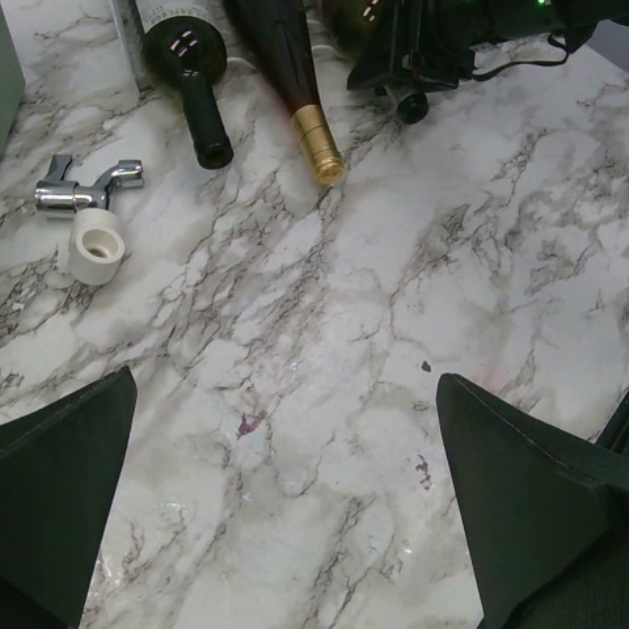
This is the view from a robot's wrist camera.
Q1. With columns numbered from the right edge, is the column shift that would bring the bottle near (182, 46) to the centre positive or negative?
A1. negative

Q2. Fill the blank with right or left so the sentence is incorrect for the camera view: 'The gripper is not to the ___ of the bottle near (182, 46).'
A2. right

